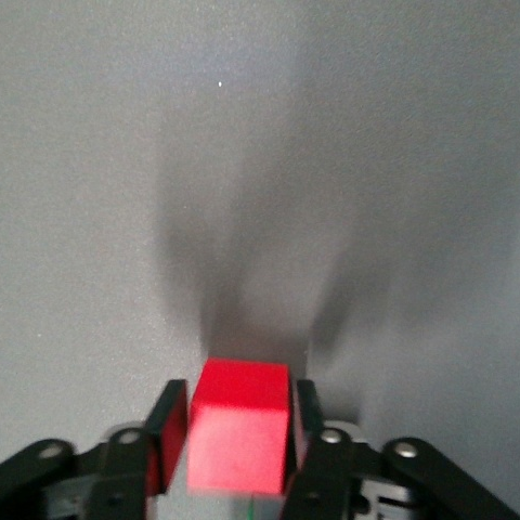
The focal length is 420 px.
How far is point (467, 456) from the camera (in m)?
0.187
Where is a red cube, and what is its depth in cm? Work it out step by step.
Pixel: (239, 405)
Opposite edges: (233, 491), (244, 362)
Apparent size = sqrt((244 - 233)**2 + (491 - 362)**2) = 129 px
True size ~ 4.7 cm
Distance from the camera = focal length * true size / apparent size = 420 * 4.7 / 129 = 15.3 cm
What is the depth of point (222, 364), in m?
0.175
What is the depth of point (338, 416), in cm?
18.4
